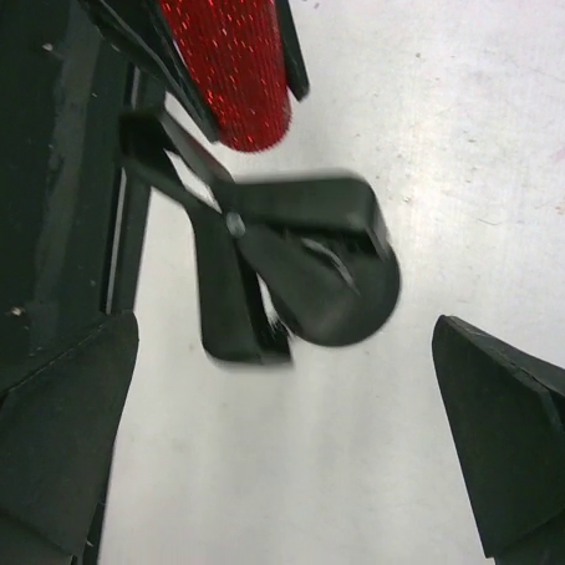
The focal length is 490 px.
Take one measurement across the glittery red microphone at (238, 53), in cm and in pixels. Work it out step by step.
Physical size ≈ 3.7 cm
Opposite edges: (184, 62), (281, 47)
Size in pixels = √((281 − 184)² + (62 − 47)²) = 98 px
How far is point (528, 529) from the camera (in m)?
0.09
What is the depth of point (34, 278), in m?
0.44
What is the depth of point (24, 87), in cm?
44.7
